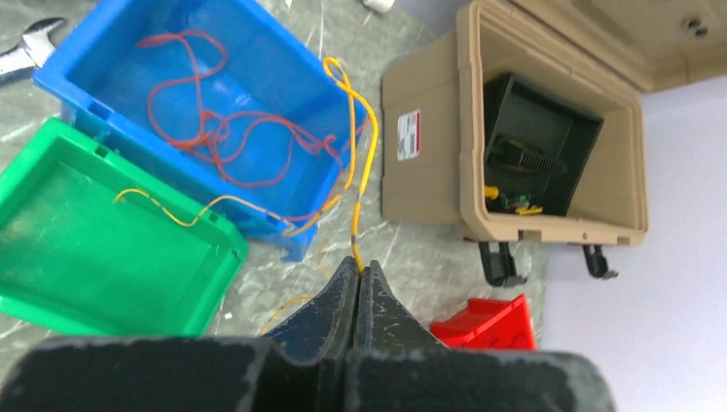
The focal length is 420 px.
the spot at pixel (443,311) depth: 0.602 meters
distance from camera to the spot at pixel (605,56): 0.577 meters
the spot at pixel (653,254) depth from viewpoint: 0.680 meters
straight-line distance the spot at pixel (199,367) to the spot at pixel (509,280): 0.462 meters
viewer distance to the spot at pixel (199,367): 0.033 meters
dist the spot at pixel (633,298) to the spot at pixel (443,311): 0.354 meters
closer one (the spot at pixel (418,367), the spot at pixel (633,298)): the spot at pixel (418,367)
